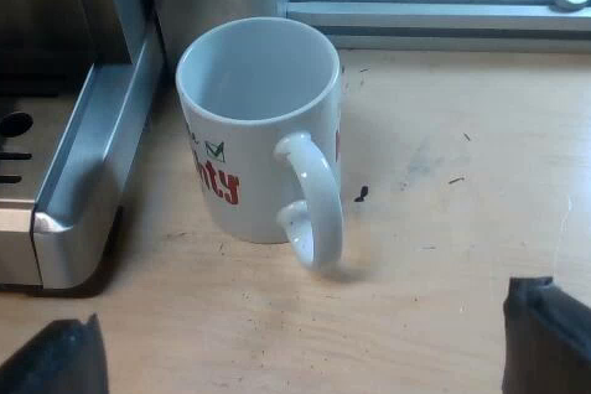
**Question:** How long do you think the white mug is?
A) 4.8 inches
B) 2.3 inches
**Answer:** A

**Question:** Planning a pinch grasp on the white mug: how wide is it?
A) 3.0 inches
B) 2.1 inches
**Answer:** A

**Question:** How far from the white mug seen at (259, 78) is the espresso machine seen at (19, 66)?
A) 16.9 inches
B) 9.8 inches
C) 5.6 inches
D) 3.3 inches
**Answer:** C

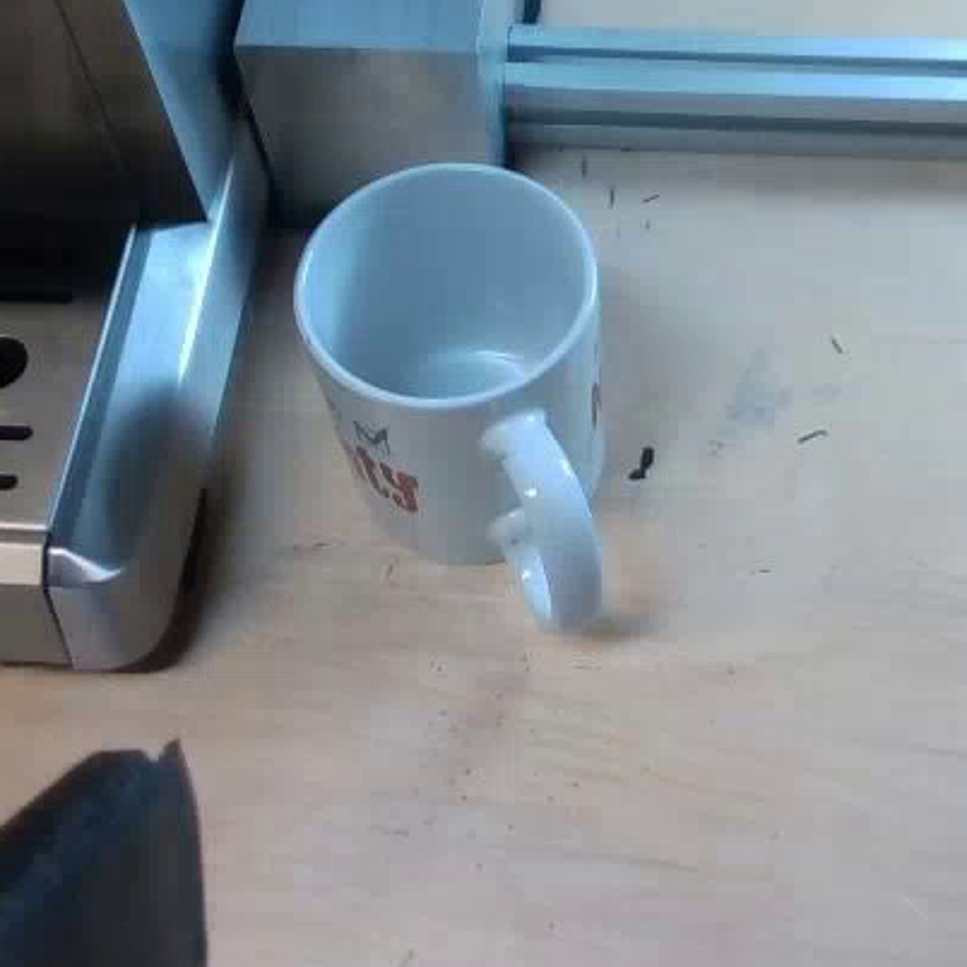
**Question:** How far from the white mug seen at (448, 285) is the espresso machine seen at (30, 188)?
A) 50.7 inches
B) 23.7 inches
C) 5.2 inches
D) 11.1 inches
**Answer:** C

